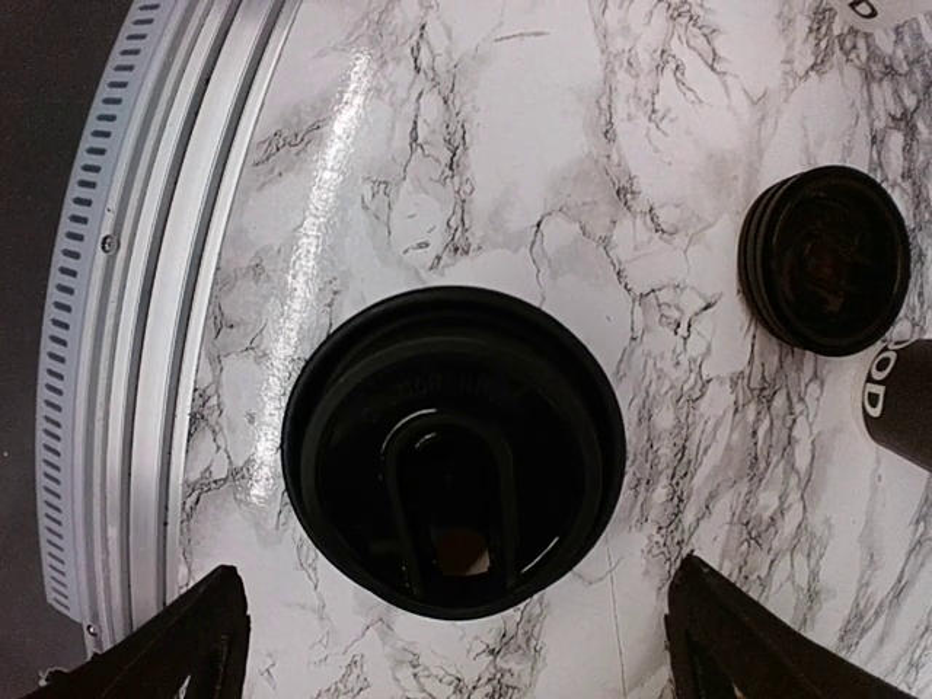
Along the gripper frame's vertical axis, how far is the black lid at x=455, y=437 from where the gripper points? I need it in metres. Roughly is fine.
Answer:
Up 0.02 m
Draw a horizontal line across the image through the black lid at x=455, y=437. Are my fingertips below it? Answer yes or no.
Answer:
Yes
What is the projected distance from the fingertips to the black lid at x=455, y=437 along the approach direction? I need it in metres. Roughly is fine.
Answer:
0.03 m
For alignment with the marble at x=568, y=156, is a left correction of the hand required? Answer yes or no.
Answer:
No
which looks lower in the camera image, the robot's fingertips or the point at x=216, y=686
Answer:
The point at x=216, y=686
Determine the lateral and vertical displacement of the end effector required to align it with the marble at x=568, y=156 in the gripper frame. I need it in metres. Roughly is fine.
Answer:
Right 0.06 m, then up 0.07 m
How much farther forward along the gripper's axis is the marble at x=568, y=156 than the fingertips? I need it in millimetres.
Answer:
183 mm
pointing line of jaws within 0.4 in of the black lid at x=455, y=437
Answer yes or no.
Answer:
No
